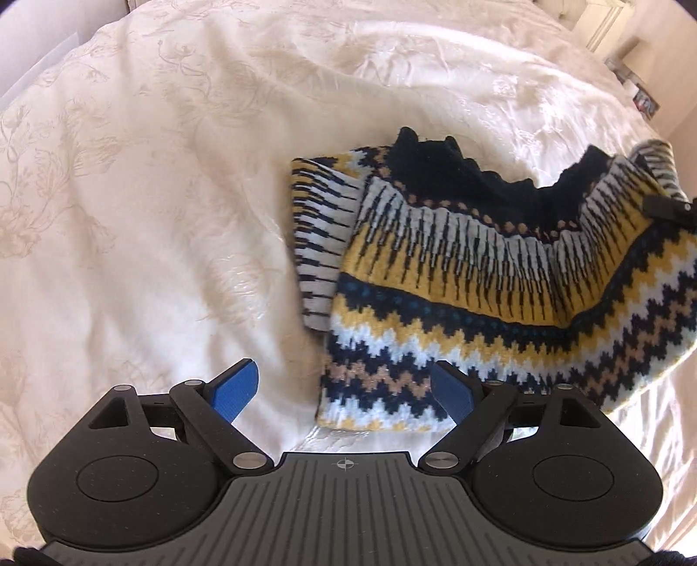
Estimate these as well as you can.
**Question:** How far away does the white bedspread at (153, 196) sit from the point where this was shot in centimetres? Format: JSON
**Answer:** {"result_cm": 21.2}

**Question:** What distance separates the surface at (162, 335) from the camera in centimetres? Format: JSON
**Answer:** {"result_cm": 18.6}

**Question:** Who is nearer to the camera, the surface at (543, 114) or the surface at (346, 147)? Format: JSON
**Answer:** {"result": "surface at (346, 147)"}

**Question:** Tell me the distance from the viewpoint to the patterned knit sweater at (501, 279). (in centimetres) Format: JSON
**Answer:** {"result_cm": 25.0}

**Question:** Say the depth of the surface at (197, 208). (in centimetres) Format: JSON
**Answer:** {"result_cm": 22.0}

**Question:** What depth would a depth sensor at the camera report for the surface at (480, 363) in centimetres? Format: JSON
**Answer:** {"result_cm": 22.1}

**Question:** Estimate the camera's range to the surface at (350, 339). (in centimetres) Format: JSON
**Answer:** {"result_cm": 20.5}

